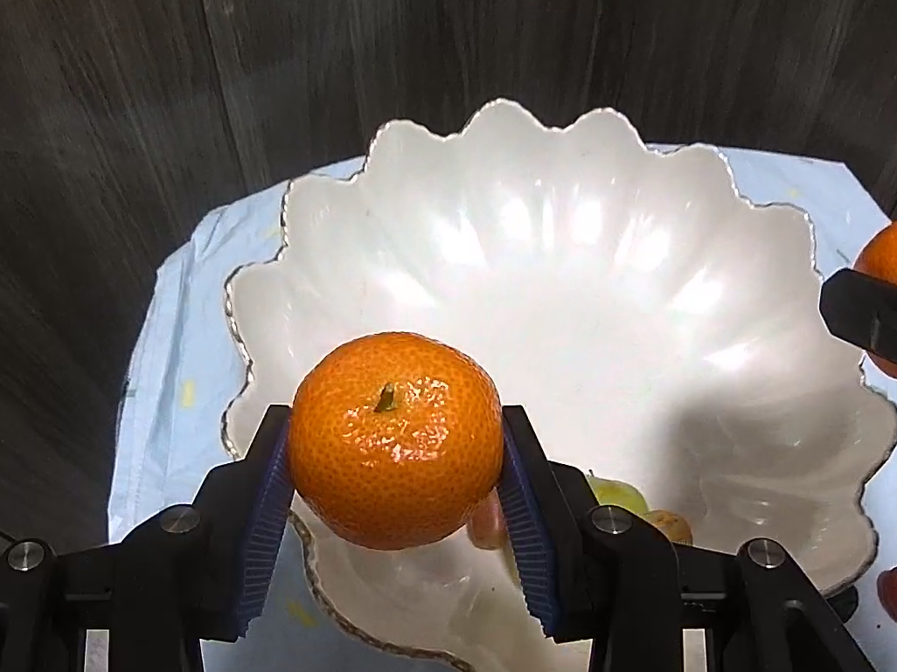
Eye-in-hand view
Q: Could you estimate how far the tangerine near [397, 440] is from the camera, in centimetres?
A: 9.2 centimetres.
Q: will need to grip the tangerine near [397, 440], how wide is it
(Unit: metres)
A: 0.041 metres.
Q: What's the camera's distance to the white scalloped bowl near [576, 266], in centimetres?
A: 28.0 centimetres.
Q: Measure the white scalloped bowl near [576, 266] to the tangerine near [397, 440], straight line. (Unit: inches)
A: 8.5 inches.
